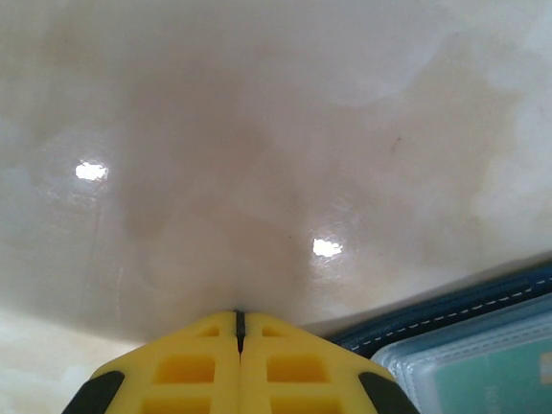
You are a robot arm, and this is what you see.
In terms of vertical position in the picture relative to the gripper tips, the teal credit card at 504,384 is further down.
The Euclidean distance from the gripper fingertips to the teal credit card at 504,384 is 2.5 in.
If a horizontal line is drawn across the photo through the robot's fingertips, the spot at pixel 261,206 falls above it.
